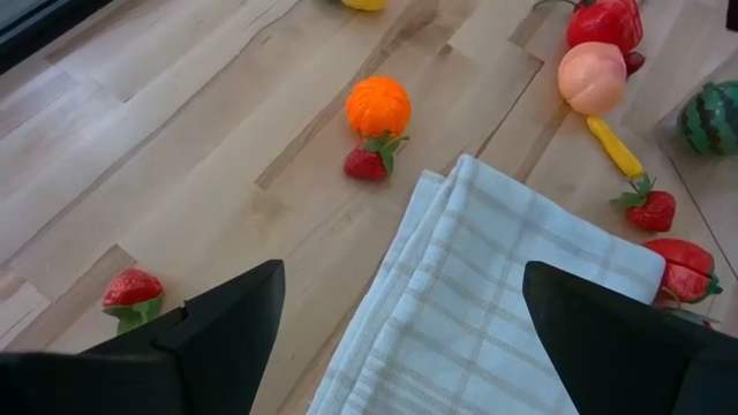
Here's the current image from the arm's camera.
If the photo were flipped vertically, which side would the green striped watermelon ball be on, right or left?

right

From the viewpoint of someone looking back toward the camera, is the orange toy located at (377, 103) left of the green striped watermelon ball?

no

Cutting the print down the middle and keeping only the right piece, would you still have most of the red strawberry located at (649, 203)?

yes

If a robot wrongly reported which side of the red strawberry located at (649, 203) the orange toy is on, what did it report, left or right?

right

